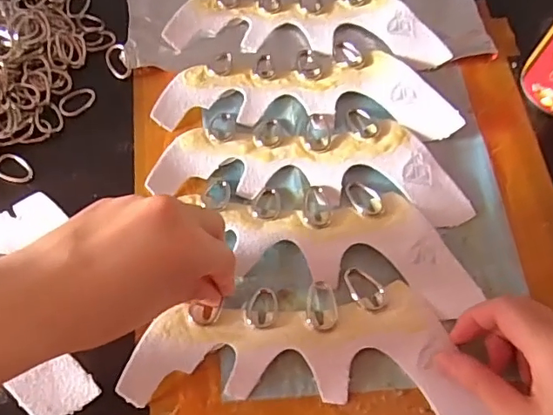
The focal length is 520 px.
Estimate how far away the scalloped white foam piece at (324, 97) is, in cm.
39.5
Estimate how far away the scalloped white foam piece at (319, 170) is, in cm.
36.7
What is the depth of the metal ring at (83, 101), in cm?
39.1
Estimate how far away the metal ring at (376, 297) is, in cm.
33.4
